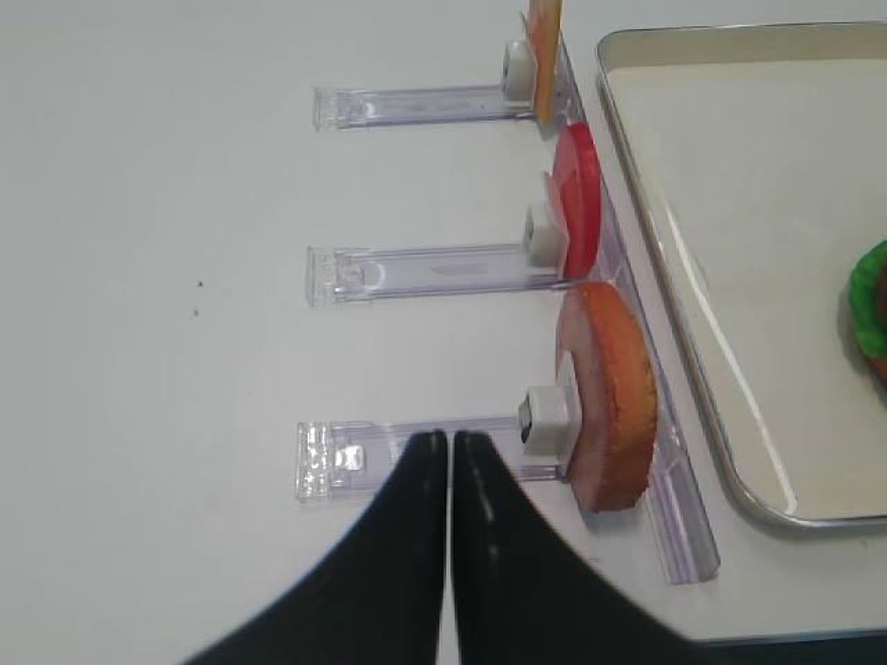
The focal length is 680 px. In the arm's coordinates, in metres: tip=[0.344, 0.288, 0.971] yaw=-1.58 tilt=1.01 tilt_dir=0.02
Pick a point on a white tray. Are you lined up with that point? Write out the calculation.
White tray: pixel (753, 128)
Where the gripper would land, going straight down: (464, 656)
Gap right in the picture ≈ 0.200 m
Gap up in the picture ≈ 0.313 m
Picture right, in the arm's axes = (cos(yaw), sin(yaw)) = (cos(-1.58), sin(-1.58)) = (-0.009, -1.000)
Picture up, in the arm's axes = (-sin(yaw), cos(yaw)) = (1.000, -0.009)
Move = gap right · picture right + gap up · picture up = 0.200 · (-0.009, -1.000) + 0.313 · (1.000, -0.009) = (0.311, -0.203) m
New position = tip + move = (0.344, 0.288) + (0.311, -0.203) = (0.655, 0.085) m
Length of the move = √(0.311² + (-0.203)²) = 0.371 m
Lined up (within 0.02 m)? 0.371 ≥ 0.02, so no
